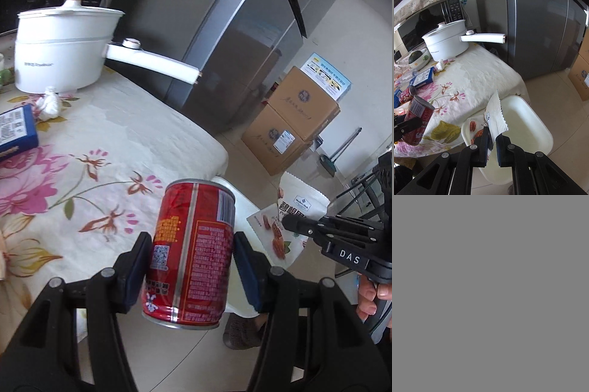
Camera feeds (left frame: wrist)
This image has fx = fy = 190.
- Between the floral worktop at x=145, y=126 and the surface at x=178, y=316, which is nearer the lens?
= surface at x=178, y=316
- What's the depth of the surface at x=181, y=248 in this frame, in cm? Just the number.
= 9.3
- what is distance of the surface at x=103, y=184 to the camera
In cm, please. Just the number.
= 20.2
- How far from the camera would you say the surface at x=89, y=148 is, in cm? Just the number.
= 21.9
